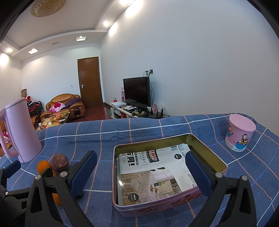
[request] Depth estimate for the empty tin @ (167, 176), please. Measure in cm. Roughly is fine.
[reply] I'd estimate 20 cm.
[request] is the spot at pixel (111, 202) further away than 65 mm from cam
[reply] yes
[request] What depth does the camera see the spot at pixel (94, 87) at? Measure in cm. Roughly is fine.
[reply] 392 cm, roughly.
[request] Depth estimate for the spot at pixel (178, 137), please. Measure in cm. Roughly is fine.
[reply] I'd say 27 cm.
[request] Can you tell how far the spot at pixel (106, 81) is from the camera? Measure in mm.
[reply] 3500 mm or so.
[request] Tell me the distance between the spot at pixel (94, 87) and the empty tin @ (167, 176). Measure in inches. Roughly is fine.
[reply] That's roughly 175 in.
